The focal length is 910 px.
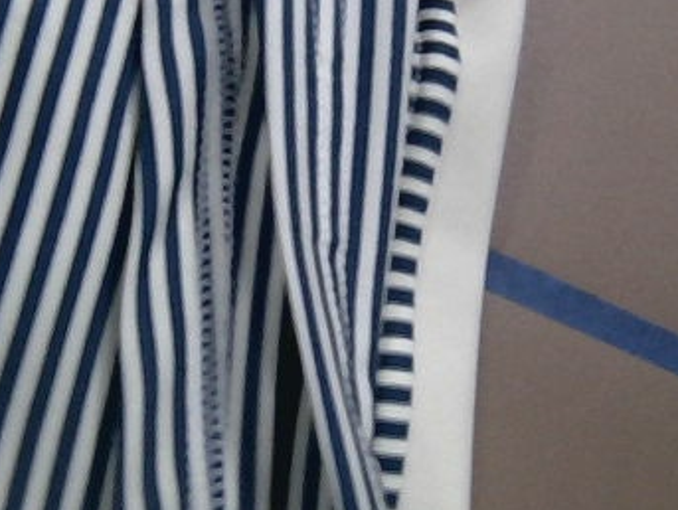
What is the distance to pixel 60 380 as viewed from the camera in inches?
6.09

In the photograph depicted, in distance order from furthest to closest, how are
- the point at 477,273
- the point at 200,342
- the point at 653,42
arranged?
the point at 653,42 > the point at 477,273 > the point at 200,342

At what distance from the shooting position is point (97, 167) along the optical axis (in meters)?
0.17

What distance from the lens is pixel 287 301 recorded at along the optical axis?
16.8 cm

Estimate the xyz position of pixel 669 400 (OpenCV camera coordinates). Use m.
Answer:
(0.079, 0.035, 0.223)

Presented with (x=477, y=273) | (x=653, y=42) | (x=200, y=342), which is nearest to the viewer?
(x=200, y=342)

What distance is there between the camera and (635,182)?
0.765 ft

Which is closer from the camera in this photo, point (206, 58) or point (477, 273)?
point (206, 58)

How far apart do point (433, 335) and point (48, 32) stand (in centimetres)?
9.5

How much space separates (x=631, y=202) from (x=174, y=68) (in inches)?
4.74

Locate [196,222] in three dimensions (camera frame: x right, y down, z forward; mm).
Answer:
(-27, -6, 170)

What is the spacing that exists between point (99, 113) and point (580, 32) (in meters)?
0.13

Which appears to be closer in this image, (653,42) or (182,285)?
(182,285)

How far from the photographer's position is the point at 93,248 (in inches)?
6.35

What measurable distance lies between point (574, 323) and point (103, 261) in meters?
0.11

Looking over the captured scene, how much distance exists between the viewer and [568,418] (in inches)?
8.22

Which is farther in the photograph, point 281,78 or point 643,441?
point 643,441

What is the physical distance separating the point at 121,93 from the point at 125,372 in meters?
0.05

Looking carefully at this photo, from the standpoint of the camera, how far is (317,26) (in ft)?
0.60

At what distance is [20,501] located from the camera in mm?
147

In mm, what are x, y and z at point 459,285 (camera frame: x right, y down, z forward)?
(25, 7, 195)

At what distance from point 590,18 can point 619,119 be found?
0.03 m

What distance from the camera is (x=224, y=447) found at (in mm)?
161
